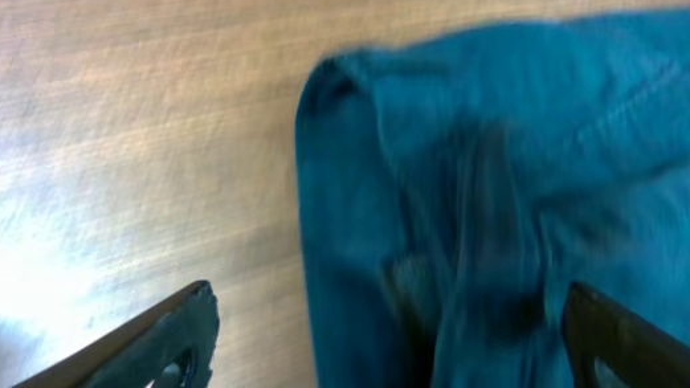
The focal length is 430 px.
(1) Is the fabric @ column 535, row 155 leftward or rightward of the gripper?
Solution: Right!
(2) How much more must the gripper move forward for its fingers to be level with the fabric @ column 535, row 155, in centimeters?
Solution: The fabric @ column 535, row 155 is 10.7 centimeters ahead.
